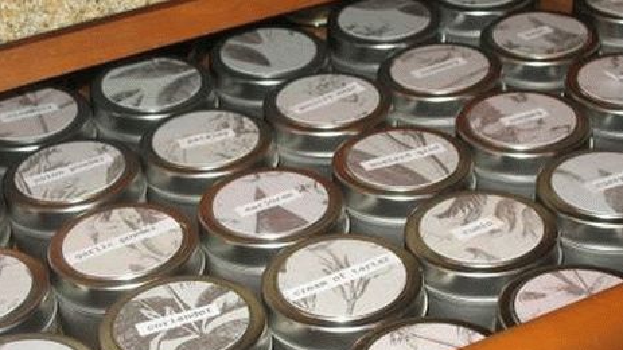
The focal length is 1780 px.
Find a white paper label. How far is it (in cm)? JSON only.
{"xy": [341, 277], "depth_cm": 69.9}
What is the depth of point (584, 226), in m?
0.726
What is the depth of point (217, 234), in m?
0.724
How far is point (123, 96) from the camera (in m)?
0.815
